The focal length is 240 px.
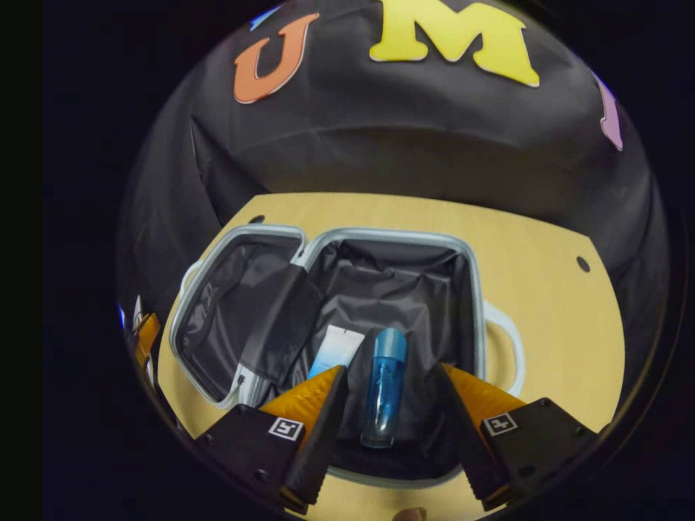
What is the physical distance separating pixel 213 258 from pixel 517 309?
553 mm

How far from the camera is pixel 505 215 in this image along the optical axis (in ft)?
1.539

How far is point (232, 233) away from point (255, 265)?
0.116m

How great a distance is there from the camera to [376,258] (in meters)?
0.359

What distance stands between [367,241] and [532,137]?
486mm

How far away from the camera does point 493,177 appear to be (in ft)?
1.612

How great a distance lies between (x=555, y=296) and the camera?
0.956ft

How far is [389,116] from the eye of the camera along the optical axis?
1.528 ft

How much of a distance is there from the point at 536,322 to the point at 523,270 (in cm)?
12.3

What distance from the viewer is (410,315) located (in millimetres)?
291

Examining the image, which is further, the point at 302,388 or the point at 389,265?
the point at 389,265

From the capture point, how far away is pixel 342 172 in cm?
57.2

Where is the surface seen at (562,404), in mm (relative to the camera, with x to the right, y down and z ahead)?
(293, 225, 163)

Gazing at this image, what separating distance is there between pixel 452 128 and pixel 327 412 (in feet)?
2.009

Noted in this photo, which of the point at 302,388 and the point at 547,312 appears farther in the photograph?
the point at 547,312

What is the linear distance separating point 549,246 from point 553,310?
190mm

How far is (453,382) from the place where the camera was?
103mm

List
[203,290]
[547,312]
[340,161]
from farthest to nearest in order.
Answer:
[340,161] > [203,290] > [547,312]

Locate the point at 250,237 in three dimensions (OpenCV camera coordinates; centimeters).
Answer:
(-19.8, -5.6, 45.4)

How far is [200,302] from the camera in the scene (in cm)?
36.2

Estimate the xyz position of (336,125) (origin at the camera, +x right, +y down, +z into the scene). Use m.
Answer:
(-0.040, -0.358, 0.475)

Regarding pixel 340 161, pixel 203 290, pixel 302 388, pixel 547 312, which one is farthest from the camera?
pixel 340 161
